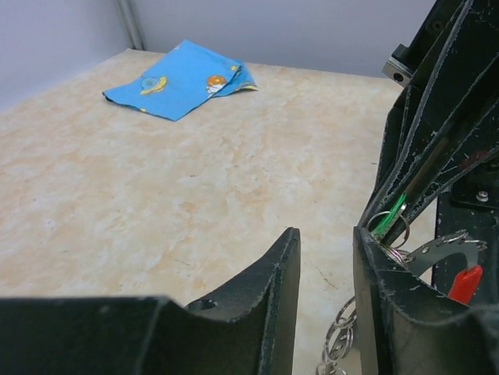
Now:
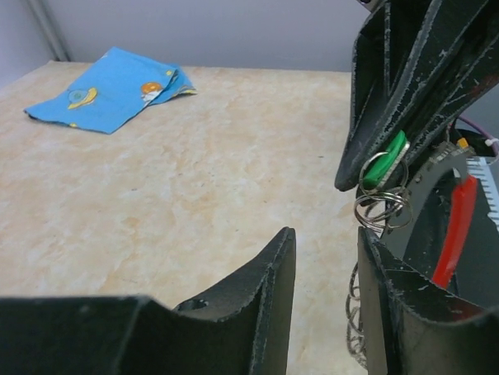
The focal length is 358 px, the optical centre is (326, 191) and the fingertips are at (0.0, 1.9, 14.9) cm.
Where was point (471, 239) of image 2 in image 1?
out of view
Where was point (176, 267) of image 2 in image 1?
[225, 255]
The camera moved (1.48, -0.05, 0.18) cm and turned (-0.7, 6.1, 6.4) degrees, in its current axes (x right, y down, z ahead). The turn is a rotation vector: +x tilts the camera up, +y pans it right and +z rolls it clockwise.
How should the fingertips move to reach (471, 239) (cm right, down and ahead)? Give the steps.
Same point in image 1: out of view, so can't triangulate
Depth ≈ 36.0 cm
Right of the camera = (x - centre x) × depth / focal length = (471 - 326) × 36.0 / 358 = 14.6 cm
Down from the camera = (y - centre y) × depth / focal length = (239 - 191) × 36.0 / 358 = 4.8 cm
From the fingertips = (right, down, depth) - fingertips = (14.6, 4.8, 36.0) - (0.0, 1.9, 14.9) = (14.6, 2.9, 21.1) cm
Would the fingertips close on that exact spot? no
